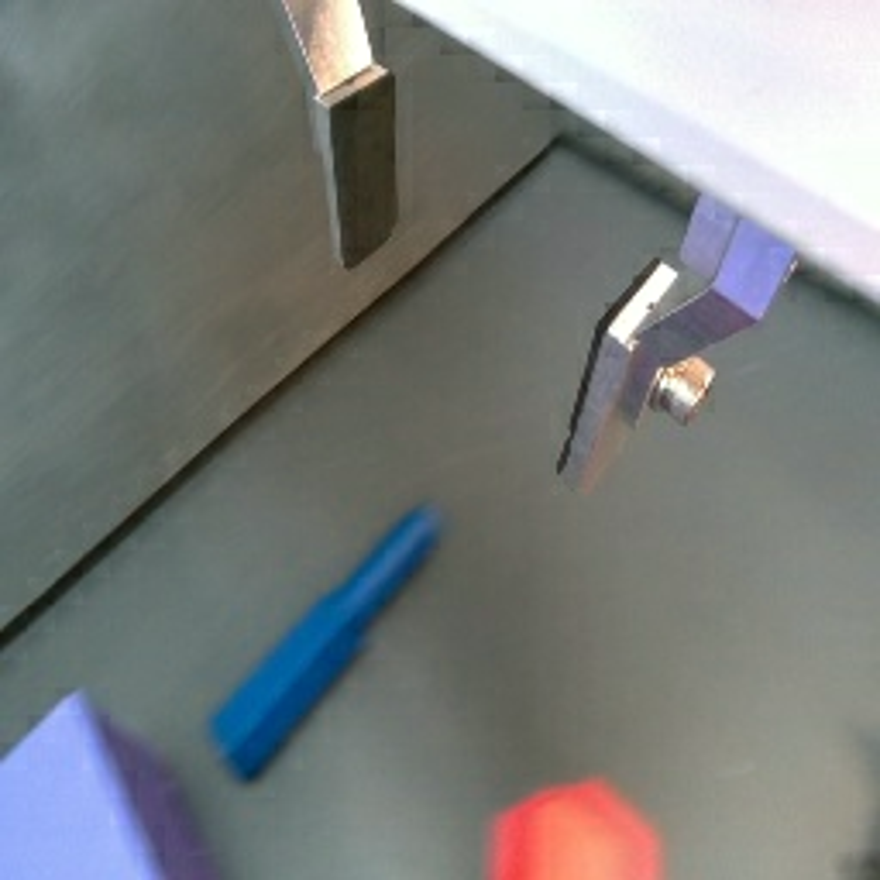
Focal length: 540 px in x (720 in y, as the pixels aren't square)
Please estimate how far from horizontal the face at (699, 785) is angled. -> Roughly 0 degrees.
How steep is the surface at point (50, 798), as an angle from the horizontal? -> Roughly 1 degree.
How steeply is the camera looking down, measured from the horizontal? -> Roughly 52 degrees.
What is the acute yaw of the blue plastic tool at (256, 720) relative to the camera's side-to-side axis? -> Roughly 45 degrees.
